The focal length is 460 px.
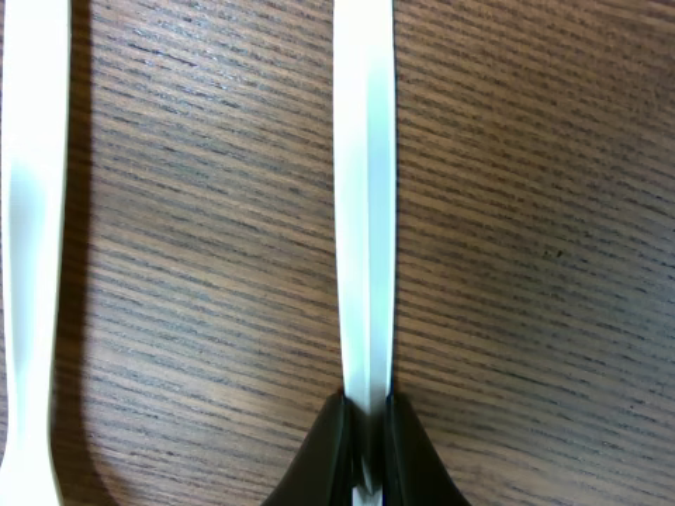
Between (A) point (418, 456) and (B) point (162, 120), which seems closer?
(A) point (418, 456)

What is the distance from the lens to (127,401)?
103mm

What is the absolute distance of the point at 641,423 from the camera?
0.10 metres

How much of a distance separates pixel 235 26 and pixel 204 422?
0.266 ft

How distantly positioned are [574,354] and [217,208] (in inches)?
3.10

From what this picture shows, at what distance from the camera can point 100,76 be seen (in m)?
0.09

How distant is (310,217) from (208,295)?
0.088ft

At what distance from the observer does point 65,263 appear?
9.5 centimetres

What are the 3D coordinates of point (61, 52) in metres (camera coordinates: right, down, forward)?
(-0.048, -0.035, 0.084)

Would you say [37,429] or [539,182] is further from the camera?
[37,429]

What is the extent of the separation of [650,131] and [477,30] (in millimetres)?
37

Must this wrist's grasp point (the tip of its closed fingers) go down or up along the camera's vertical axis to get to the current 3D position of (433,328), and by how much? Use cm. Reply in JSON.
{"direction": "up", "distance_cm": 1.8}

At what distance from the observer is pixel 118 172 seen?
0.09 metres

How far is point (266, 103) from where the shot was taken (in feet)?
0.28

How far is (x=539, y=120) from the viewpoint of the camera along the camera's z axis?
0.08 metres

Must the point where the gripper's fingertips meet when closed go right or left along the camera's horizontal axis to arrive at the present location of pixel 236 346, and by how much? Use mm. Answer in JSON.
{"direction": "left", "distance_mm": 27}

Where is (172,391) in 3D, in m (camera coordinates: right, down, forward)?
(-0.036, 0.030, 0.101)

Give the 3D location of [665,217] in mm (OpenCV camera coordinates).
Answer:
(64, -7, 83)

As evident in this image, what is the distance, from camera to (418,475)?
2.39 inches

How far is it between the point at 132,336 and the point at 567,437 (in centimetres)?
9.7

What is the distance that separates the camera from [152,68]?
0.08 meters

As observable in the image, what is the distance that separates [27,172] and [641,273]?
12.0cm

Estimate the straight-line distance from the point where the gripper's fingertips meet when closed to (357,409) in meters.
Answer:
0.003

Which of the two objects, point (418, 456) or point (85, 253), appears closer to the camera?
point (418, 456)

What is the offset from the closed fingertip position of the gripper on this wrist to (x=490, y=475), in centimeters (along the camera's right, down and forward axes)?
(2.8, 1.7, 0.6)
